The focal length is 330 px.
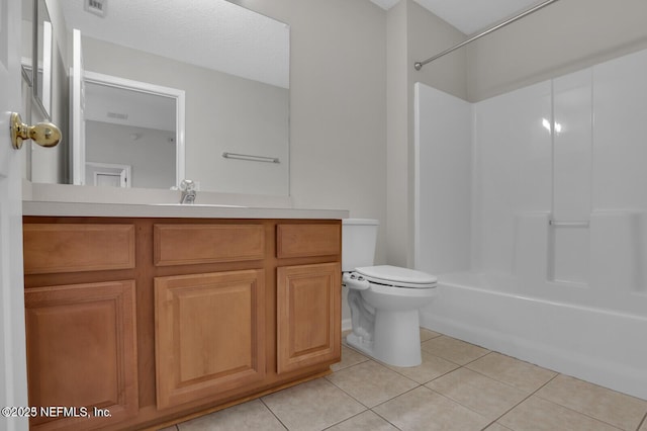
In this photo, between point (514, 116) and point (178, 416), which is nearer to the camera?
point (178, 416)

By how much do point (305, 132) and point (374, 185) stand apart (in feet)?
2.30

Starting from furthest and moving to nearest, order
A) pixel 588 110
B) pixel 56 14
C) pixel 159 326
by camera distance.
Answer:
pixel 588 110 → pixel 56 14 → pixel 159 326

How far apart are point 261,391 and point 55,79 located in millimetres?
1601

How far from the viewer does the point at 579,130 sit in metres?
2.28

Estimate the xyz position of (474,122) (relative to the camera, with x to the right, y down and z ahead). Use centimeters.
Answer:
(134, -82, 289)

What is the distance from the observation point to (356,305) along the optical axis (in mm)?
2025

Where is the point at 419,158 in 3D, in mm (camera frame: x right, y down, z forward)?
(732, -438, 2492)

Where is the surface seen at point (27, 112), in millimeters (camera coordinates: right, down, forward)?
(-1042, -362, 1146)

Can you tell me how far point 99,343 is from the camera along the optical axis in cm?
102

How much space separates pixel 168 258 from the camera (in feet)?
3.73

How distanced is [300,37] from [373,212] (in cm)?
132

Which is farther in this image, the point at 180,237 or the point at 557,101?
the point at 557,101

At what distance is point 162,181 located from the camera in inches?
65.4

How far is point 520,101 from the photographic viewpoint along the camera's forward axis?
2.59 metres

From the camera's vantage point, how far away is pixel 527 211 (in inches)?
101

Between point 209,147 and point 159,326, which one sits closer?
point 159,326

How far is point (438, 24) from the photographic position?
8.86 ft

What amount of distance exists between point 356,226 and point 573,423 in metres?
1.32

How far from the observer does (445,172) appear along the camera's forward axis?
267 centimetres

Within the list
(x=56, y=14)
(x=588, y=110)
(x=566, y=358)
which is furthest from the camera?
(x=588, y=110)

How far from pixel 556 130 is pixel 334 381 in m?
2.35

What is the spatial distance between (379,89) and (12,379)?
8.44ft
